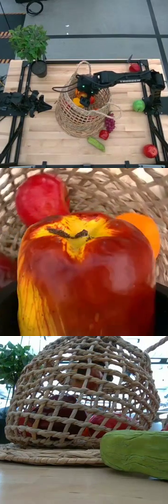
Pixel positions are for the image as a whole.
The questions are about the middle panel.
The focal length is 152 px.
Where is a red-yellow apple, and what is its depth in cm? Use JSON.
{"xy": [85, 277], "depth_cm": 6.1}
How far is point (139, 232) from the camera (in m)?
0.079
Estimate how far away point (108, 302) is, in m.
0.062
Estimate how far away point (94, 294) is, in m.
0.061
